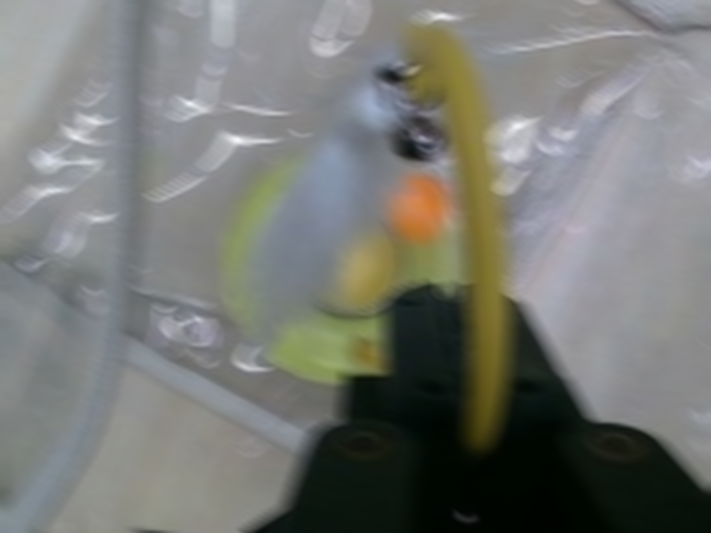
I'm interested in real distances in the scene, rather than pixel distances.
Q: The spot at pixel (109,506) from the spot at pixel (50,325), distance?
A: ~8.3 cm
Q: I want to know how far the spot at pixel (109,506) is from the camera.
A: ~29.2 cm
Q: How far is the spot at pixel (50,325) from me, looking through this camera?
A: ~28.8 cm
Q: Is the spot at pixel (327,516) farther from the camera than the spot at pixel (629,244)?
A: no
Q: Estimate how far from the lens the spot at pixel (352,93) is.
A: ~28.7 cm
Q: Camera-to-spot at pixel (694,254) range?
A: ~30.0 cm
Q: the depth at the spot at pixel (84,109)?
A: ~28.6 cm
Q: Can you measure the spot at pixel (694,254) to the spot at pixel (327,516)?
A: ~28.7 cm
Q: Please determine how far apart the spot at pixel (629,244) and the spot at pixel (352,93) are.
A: ~14.0 cm
